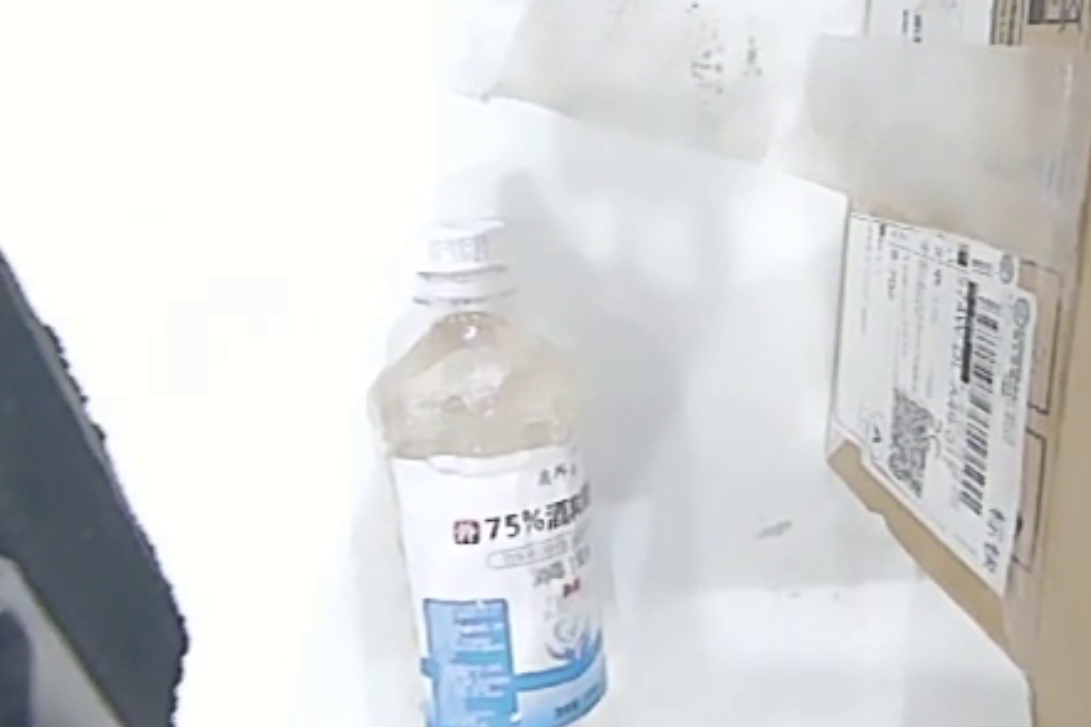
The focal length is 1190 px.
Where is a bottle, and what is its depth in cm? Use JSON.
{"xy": [478, 399], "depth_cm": 34.9}
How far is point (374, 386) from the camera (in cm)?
36.2
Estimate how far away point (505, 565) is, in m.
0.351
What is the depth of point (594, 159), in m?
0.394
